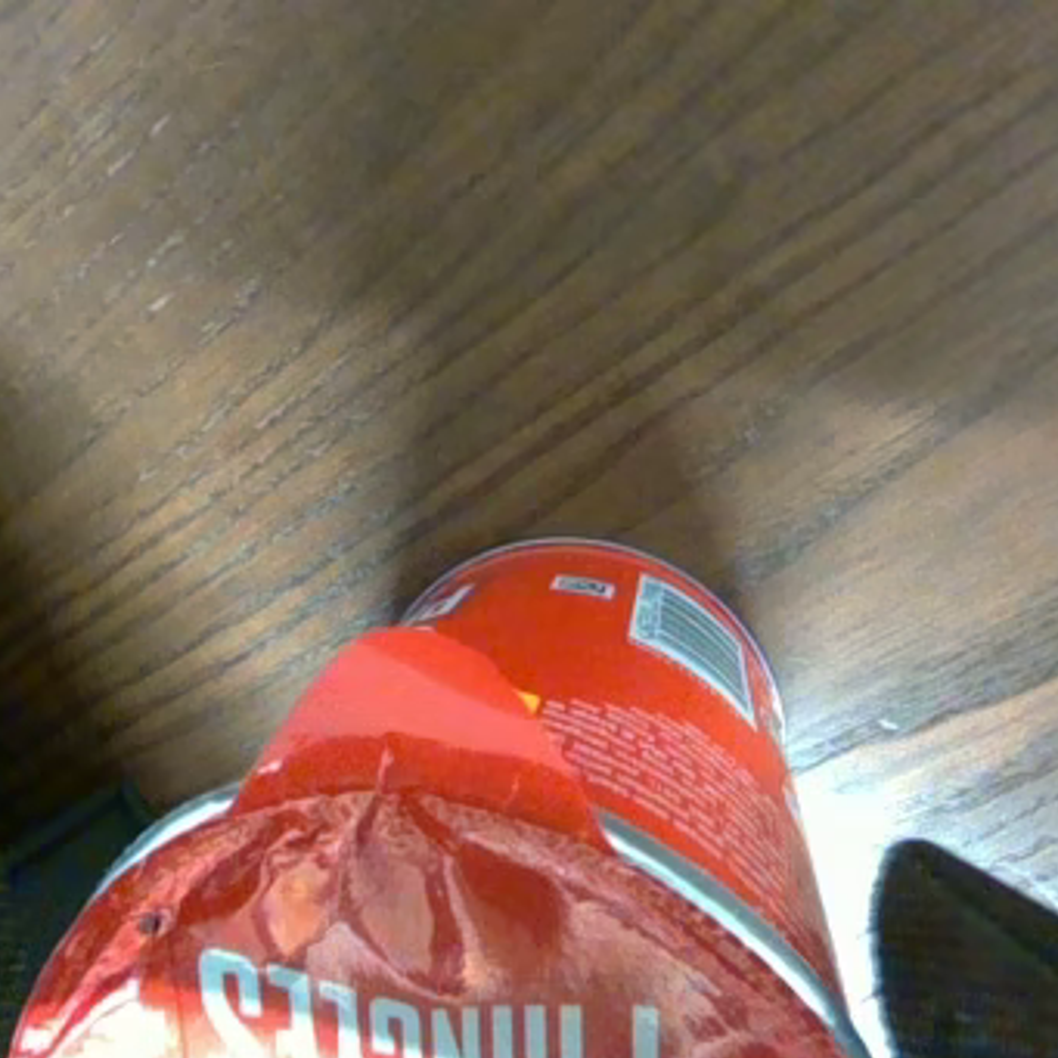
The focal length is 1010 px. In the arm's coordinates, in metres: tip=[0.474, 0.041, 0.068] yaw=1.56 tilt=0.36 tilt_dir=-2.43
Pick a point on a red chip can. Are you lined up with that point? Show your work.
Red chip can: at (476, 919)
Going straight down, the gripper lands at: (426, 922)
Gap right in the picture ≈ 0.010 m
Gap up in the picture ≈ 0.014 m
Picture right, in the arm's axes = (cos(yaw), sin(yaw)) = (cos(1.56), sin(1.56)) = (0.011, 1.000)
Picture up, in the arm's axes = (-sin(yaw), cos(yaw)) = (-1.000, 0.011)
Move = gap right × picture right + gap up × picture up = 0.010 × (0.011, 1.000) + 0.014 × (-1.000, 0.011) = (-0.014, 0.010) m
Target = tip + move = (0.474, 0.041) + (-0.014, 0.010) = (0.460, 0.051) m
Distance to move = √((-0.014)² + 0.010²) = 0.017 m
Lined up (within 0.02 m)? 0.017 < 0.02, so yes
